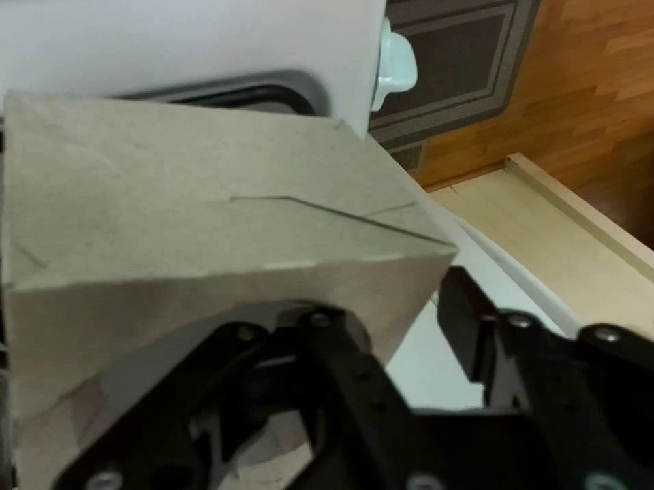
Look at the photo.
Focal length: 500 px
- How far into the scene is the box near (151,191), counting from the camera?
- Approximately 12.2 centimeters
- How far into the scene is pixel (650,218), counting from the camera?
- Approximately 276.4 centimeters
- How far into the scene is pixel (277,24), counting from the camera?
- Approximately 18.7 centimeters
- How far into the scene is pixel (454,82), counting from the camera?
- Approximately 146.5 centimeters
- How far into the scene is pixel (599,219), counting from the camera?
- Approximately 164.0 centimeters
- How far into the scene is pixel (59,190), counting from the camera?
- Approximately 11.3 centimeters
